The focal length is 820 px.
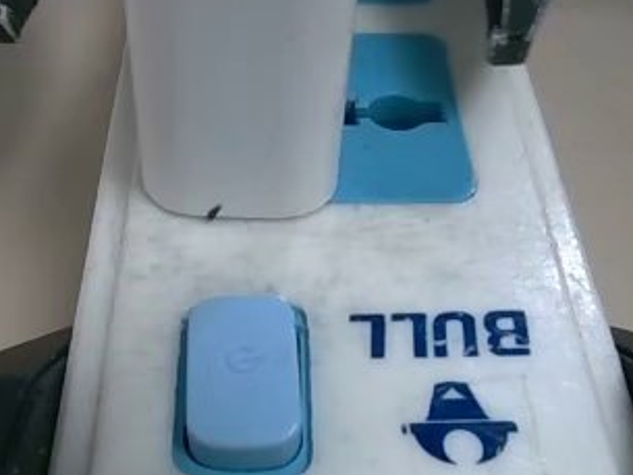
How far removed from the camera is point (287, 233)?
0.093 metres

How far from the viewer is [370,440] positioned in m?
0.077

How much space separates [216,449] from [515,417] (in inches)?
1.14

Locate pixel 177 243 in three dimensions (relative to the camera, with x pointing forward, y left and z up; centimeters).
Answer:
(9.2, 1.6, -0.1)

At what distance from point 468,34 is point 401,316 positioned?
5.2 cm

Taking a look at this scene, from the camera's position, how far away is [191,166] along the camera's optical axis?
9.1 centimetres

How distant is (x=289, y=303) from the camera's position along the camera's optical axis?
0.285 ft

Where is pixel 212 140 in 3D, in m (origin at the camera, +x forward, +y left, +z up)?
(0.089, 0.011, 0.010)

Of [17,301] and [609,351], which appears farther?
[17,301]

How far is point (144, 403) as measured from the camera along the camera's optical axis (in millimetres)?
77

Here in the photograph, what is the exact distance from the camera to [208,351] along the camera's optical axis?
0.254ft

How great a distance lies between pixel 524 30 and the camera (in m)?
0.092

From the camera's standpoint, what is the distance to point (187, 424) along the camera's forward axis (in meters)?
0.072

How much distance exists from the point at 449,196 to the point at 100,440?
4.9 centimetres

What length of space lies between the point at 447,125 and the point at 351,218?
0.021 meters

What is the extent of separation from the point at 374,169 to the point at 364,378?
29 mm

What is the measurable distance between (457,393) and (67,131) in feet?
0.296

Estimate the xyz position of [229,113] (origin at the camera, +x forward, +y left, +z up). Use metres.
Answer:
(0.087, 0.009, 0.013)

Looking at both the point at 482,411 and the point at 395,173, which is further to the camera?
the point at 395,173

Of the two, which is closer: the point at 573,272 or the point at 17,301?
the point at 573,272

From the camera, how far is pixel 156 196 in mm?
94
